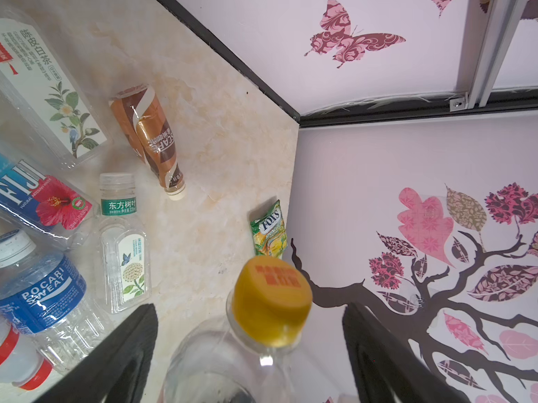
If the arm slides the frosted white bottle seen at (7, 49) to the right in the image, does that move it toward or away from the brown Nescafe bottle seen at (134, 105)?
toward
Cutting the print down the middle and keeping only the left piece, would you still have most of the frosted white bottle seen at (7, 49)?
yes
